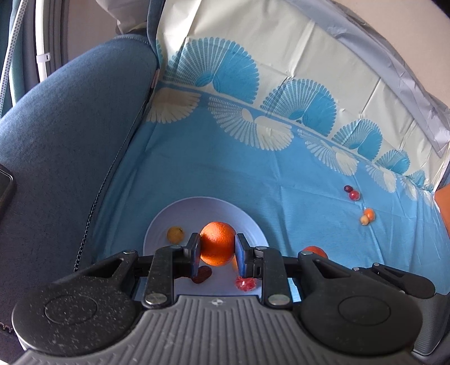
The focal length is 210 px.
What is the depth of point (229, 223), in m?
0.348
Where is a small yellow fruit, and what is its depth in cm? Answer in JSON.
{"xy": [175, 235], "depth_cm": 29.8}
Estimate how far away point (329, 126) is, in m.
0.620
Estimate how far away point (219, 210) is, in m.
0.350
